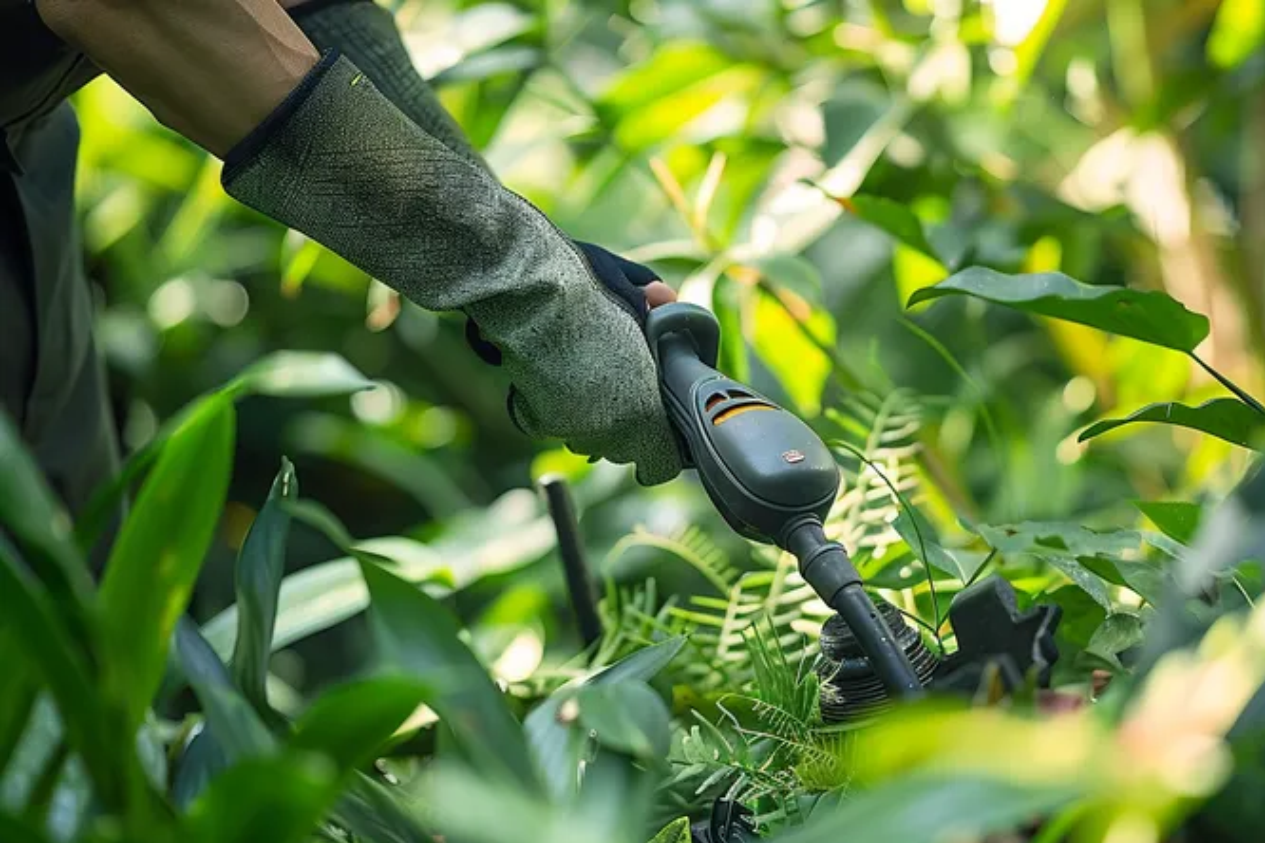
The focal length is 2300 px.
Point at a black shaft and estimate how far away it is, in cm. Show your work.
Position in the image: (851, 604)
Edge pixels: (796, 523), (914, 695)
Size in pixels = √((914 − 796)² + (695 − 523)²) = 209 px
Physical size ≈ 10.9 cm
Depth = focal length × physical size ÷ size in pixels = 2300 × 10.9 ÷ 209 = 120.0 cm
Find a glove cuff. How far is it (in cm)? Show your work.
Position in the image: (276, 120)
Edge pixels: (223, 185), (337, 54)
Size in pixels = √((337 − 223)² + (185 − 54)²) = 174 px
Physical size ≈ 9.1 cm
Depth = focal length × physical size ÷ size in pixels = 2300 × 9.1 ÷ 174 = 120.3 cm
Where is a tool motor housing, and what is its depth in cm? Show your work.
Position in the image: (737, 433)
Edge pixels: (652, 312), (800, 519)
Size in pixels = √((800 − 652)² + (519 − 312)²) = 254 px
Physical size ≈ 14.0 cm
Depth = focal length × physical size ÷ size in pixels = 2300 × 14.0 ÷ 254 = 126.8 cm
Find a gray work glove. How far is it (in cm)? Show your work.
Position in the image: (462, 259)
Edge pixels: (280, 107), (679, 452)
Size in pixels = √((679 − 280)² + (452 − 107)²) = 527 px
Physical size ≈ 29.2 cm
Depth = focal length × physical size ÷ size in pixels = 2300 × 29.2 ÷ 527 = 127.4 cm
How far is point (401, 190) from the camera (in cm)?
124.3
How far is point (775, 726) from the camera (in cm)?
122.2
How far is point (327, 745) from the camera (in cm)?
95.3
